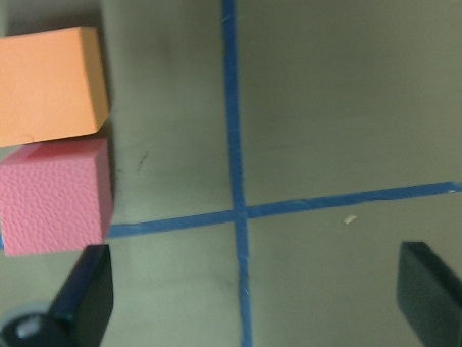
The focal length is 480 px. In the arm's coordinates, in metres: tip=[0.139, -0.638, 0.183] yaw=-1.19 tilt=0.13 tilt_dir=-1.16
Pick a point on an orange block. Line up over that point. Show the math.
Orange block: pixel (43, 86)
Spot straight below the gripper: (208, 130)
Gap right in the image ≈ -0.098 m
Gap up in the image ≈ 0.043 m
Image right, in the arm's axes = (cos(yaw), sin(yaw)) = (cos(-1.19), sin(-1.19)) = (0.372, -0.928)
Image up, in the arm's axes = (-sin(yaw), cos(yaw)) = (0.928, 0.372)
Move = gap right × image right + gap up × image up = -0.098 × (0.372, -0.928) + 0.043 × (0.928, 0.372) = (0.003, 0.107) m
Goal = tip + move = (0.139, -0.638) + (0.003, 0.107) = (0.142, -0.531) m
Length of the move = √(0.003² + 0.107²) = 0.107 m
Lined up already (within 0.02 m)? 0.107 ≥ 0.02, so no
